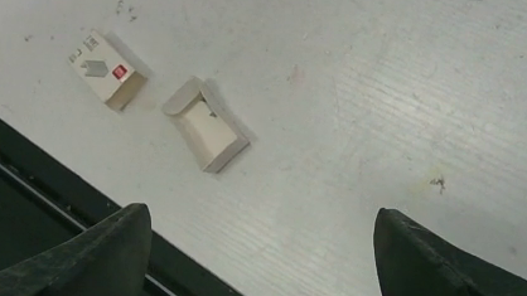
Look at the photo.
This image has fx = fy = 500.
Operator: please estimate depth for the small white staple box at pixel (98, 63)
(Unit: inches) Reply in plain English.
Robot: The range from the camera to the small white staple box at pixel (98, 63) is 12.8 in.
Operator: Tell me if the small white staple box at pixel (98, 63) is wider than 0.6 in. Answer yes or no.
Robot: yes
Operator: Give the true size of the small white staple box at pixel (98, 63) along its longest axis. (Unit: inches) Reply in plain English.
Robot: Measured along its longest side, the small white staple box at pixel (98, 63) is about 2.0 in.
